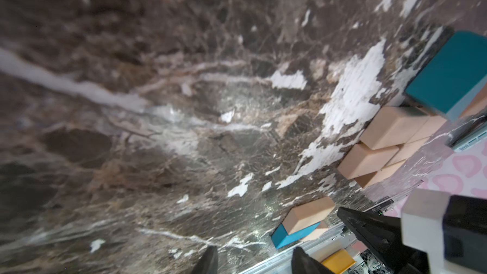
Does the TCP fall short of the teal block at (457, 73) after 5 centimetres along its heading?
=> yes
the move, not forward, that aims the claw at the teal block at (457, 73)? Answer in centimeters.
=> right: 12.9 centimetres and up: 7.9 centimetres
